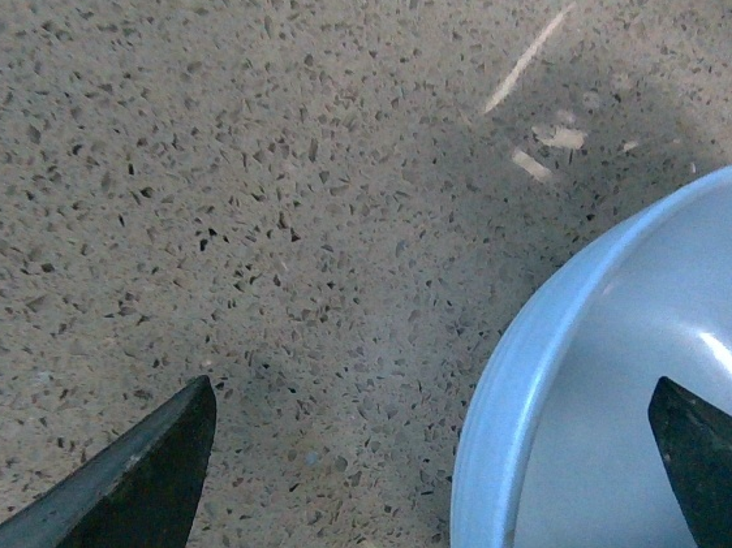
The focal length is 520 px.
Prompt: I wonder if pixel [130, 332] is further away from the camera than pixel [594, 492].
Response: No

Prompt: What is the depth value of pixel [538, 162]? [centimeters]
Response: Roughly 14.2 centimetres

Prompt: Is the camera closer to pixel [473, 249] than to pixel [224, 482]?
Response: No

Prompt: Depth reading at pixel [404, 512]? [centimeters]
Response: Roughly 12.0 centimetres

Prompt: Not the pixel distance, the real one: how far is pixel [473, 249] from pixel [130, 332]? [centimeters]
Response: Roughly 8.3 centimetres

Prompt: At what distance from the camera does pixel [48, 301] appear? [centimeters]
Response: Roughly 10.7 centimetres

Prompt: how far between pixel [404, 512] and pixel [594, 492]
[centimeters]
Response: Roughly 5.1 centimetres

